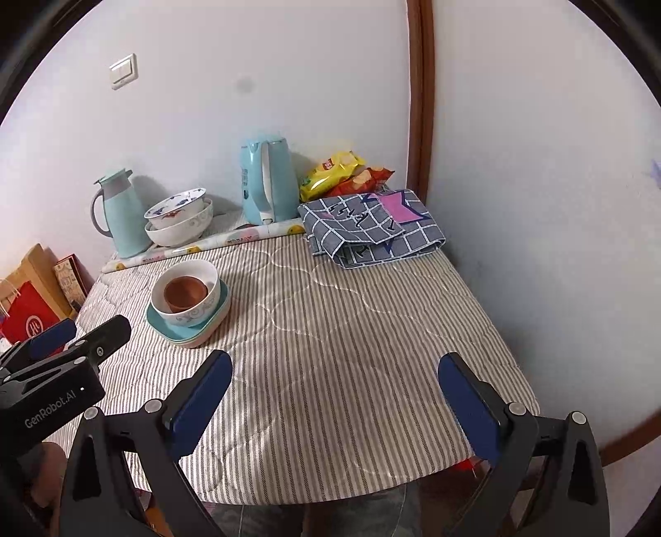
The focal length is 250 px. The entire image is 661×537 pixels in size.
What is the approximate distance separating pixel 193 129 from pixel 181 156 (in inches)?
3.34

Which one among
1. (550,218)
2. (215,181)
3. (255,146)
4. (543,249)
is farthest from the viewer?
(215,181)

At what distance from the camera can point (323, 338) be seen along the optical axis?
1.187 feet

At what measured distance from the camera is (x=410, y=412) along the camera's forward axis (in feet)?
0.904

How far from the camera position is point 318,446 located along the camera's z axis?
25.0cm

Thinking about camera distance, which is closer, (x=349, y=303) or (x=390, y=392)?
(x=390, y=392)

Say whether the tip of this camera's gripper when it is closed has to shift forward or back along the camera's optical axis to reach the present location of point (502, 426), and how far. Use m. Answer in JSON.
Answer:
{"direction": "back", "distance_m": 0.072}

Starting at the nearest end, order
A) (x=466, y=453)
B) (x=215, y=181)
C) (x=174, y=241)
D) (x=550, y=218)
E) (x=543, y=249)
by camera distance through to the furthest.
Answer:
(x=466, y=453)
(x=550, y=218)
(x=543, y=249)
(x=174, y=241)
(x=215, y=181)

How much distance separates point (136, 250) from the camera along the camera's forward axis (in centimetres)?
54.0

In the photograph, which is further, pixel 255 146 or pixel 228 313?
pixel 255 146

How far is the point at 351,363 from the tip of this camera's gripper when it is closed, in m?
0.216

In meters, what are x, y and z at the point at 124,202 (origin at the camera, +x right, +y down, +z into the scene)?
(-0.547, -0.204, 0.468)

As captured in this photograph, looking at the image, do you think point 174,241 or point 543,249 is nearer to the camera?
point 543,249

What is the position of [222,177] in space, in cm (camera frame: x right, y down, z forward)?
(-31.8, -29.2, 62.2)

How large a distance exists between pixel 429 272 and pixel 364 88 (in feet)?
1.710

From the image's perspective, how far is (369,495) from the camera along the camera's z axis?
0.686 ft

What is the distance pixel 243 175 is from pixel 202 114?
9.44 inches

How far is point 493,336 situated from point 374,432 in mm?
242

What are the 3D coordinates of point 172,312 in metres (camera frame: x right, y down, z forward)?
(-0.255, 0.049, 0.336)

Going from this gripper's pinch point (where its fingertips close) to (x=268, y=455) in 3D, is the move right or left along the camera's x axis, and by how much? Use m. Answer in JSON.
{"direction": "left", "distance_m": 0.080}

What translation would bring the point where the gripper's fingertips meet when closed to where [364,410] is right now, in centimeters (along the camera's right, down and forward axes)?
(3.5, 12.1, 15.2)

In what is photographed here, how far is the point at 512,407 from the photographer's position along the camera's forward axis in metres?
0.065

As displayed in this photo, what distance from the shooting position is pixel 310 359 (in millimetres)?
336

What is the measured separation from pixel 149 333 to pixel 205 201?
39.2 centimetres

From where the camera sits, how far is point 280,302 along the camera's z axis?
0.415 m

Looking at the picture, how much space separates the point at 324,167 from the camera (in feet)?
2.010

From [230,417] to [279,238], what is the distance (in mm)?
391
